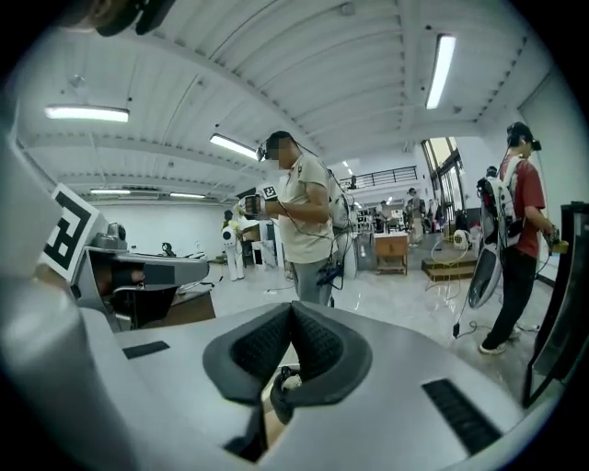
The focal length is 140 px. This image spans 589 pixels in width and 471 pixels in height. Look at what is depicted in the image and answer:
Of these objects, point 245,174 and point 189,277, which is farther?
point 245,174

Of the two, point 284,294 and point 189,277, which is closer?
point 189,277

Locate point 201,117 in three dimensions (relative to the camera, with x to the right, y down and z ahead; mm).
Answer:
(-1341, -1725, 1468)

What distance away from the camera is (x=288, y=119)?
1.824 metres

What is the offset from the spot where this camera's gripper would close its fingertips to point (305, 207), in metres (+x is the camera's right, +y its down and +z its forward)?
(0.070, -0.181, 0.553)

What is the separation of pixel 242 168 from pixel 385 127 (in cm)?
331.0

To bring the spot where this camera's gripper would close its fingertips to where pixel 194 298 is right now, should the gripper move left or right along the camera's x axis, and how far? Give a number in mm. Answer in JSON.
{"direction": "left", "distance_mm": 517}

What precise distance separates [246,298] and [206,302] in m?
1.568

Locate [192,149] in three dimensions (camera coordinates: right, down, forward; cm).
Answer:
(-197.6, -168.6, 217.3)

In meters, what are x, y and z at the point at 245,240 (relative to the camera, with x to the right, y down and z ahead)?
(-1.505, 0.215, 4.350)

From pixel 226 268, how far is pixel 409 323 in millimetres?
4453

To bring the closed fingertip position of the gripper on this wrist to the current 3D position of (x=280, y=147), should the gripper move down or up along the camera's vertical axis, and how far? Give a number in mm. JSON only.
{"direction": "up", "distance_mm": 603}

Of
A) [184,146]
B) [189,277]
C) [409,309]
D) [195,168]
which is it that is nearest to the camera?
[189,277]

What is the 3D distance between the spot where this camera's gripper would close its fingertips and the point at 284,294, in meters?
2.215

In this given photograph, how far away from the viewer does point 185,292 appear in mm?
630

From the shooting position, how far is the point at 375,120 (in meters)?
1.859

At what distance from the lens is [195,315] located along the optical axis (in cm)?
61.2

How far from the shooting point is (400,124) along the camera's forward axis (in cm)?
183.9

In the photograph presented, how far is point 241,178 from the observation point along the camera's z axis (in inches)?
165.23

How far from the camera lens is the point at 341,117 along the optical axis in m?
1.876

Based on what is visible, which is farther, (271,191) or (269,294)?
(269,294)

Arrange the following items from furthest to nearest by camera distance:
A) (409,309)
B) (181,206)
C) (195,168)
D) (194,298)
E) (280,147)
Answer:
(181,206) > (195,168) > (409,309) > (280,147) > (194,298)

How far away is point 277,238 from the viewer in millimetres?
3836

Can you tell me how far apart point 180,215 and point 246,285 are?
13.336 feet

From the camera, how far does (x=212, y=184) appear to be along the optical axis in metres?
4.194

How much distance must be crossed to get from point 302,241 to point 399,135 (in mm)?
3210

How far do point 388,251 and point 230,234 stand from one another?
127.34 inches
